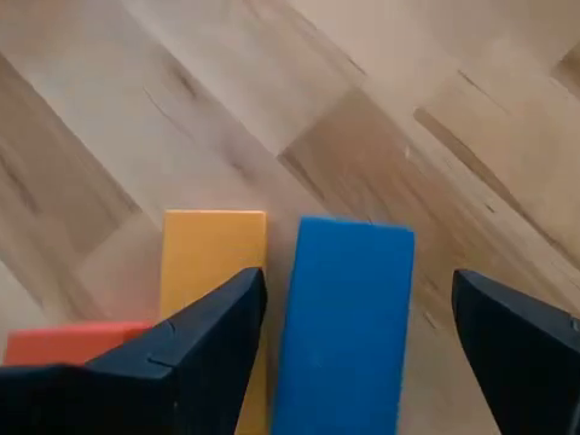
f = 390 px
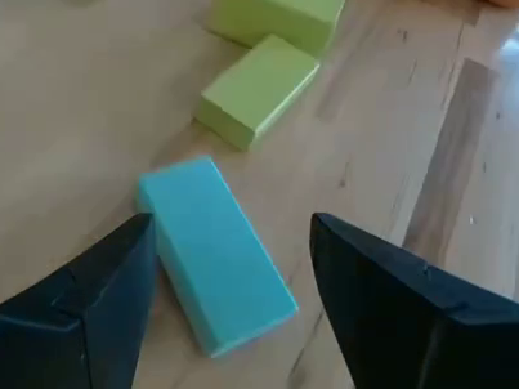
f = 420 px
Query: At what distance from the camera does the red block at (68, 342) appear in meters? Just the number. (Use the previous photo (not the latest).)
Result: 0.099
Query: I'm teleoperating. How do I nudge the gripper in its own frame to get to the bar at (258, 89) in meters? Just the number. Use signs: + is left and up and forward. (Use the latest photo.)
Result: -0.015, +0.020, +0.082
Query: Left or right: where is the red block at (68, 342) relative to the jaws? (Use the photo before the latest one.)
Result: left
